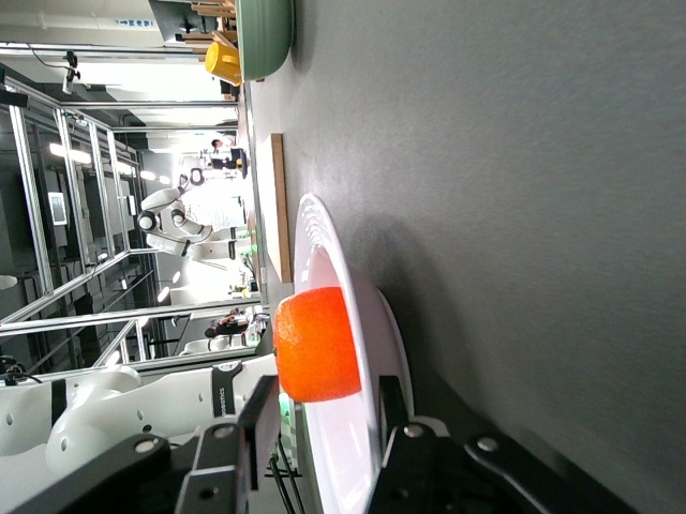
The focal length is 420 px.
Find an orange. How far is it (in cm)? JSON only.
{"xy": [313, 336], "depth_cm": 21.0}
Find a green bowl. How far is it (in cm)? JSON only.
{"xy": [265, 21], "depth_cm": 41.1}
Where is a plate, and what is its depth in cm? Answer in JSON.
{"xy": [344, 423], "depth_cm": 27.6}
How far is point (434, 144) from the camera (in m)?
0.158
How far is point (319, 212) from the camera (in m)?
0.210
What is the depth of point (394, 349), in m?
0.187
